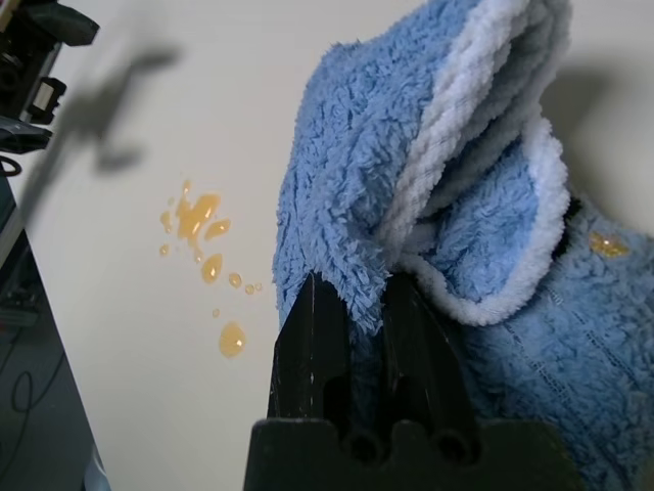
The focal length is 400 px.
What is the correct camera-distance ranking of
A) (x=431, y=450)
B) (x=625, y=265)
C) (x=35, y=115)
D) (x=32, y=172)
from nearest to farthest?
(x=431, y=450) → (x=625, y=265) → (x=35, y=115) → (x=32, y=172)

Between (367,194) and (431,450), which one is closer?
(431,450)

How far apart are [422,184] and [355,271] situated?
0.029 metres

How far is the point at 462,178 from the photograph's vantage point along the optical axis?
11.6 cm

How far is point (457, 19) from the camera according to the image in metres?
0.094

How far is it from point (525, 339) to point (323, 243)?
0.058m

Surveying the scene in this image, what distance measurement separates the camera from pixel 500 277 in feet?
0.343

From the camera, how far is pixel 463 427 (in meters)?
0.067

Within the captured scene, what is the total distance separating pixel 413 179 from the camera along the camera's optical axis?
102 millimetres

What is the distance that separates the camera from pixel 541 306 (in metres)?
0.103

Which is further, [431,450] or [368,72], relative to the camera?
[368,72]

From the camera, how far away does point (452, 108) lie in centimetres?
9.7

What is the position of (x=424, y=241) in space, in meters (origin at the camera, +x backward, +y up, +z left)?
(-0.117, 0.001, -0.030)

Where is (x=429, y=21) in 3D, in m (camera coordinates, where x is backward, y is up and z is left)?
(-0.099, 0.056, -0.027)

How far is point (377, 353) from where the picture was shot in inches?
3.64

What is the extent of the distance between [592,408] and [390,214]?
6.6cm

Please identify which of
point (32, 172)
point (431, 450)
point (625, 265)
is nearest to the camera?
point (431, 450)

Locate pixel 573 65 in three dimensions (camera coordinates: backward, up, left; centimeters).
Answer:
(-13.9, 6.3, -8.9)

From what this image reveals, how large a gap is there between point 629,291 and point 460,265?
4.0cm

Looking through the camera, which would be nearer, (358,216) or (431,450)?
(431,450)

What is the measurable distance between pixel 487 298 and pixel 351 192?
0.149 feet

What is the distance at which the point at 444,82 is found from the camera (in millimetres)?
96

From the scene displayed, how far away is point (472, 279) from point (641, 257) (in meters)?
0.041
